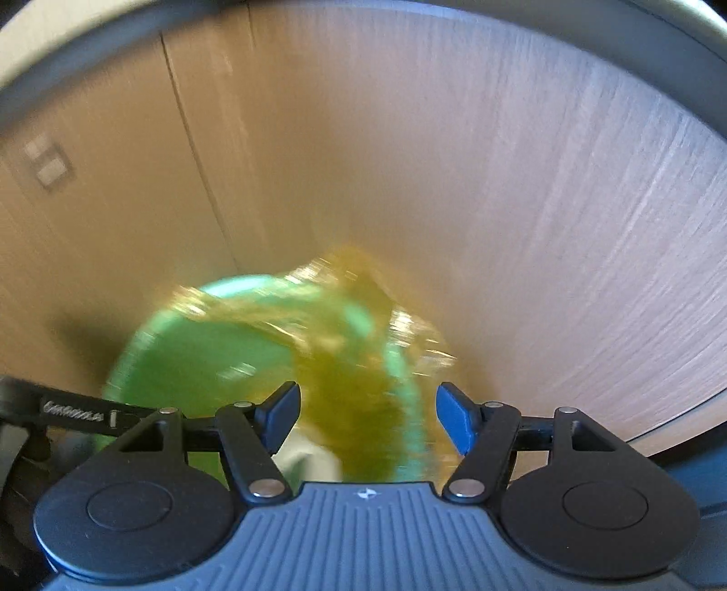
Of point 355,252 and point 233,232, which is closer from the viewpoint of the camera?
point 355,252

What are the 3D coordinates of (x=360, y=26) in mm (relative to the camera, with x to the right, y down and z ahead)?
(-4, -137, 120)

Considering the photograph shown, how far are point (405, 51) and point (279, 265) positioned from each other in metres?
0.291

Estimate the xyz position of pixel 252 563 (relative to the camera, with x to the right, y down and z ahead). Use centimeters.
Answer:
(-1.7, 3.6, 3.6)

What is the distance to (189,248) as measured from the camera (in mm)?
307

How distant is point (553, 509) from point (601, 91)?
12.4cm

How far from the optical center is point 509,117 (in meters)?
0.113

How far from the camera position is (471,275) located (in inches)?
7.67

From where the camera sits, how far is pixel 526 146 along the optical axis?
0.118 m

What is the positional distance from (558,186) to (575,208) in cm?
1.2

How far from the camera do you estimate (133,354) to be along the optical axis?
0.978 feet

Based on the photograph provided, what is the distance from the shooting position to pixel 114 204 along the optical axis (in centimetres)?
21.6

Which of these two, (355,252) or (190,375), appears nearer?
(355,252)

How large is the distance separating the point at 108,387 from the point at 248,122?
0.331 m

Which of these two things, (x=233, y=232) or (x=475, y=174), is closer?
(x=475, y=174)

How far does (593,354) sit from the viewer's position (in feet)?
0.525

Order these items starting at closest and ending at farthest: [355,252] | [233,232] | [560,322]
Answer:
[560,322] → [355,252] → [233,232]

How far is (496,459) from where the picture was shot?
0.067 meters

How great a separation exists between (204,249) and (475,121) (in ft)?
0.973

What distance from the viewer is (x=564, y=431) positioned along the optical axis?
7.2 centimetres

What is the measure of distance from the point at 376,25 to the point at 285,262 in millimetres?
285

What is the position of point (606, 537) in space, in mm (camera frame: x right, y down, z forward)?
(37, 36, 34)

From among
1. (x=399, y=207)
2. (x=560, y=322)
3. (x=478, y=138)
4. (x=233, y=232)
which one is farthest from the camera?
(x=233, y=232)
